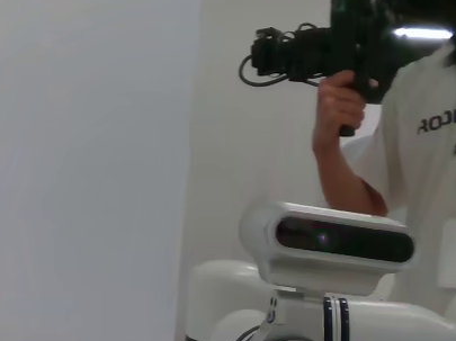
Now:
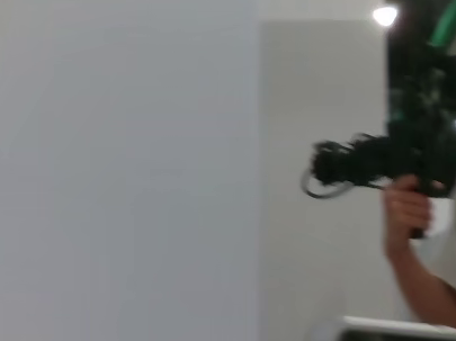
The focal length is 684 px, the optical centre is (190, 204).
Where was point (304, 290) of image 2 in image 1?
[230, 183]
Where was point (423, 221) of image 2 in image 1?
[355, 119]
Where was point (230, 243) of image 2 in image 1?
[162, 128]
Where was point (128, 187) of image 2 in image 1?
[57, 59]
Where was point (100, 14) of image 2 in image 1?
out of view
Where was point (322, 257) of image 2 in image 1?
[250, 150]
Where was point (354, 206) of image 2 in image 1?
[286, 101]
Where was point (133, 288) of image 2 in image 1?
[58, 168]
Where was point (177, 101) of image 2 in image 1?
out of view
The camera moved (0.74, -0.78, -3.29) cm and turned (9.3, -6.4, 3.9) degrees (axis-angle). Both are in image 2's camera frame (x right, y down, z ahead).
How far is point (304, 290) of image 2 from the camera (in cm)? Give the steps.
Same point in image 1: (230, 183)
Lens distortion: small
With the camera's turn undone = (230, 183) rotated by (-9.3, 6.4, -3.9) degrees = (311, 290)
Shift in x = 311 - 304 = 7 px, too small to triangulate
Depth ≈ 148.6 cm
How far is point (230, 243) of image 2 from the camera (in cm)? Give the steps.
Same point in image 1: (162, 128)
Lens distortion: small
With the camera's turn undone = (162, 128) rotated by (-9.3, 6.4, -3.9) degrees = (237, 239)
Shift in x = 237 - 230 = 7 px, too small to triangulate
Depth ≈ 87.8 cm
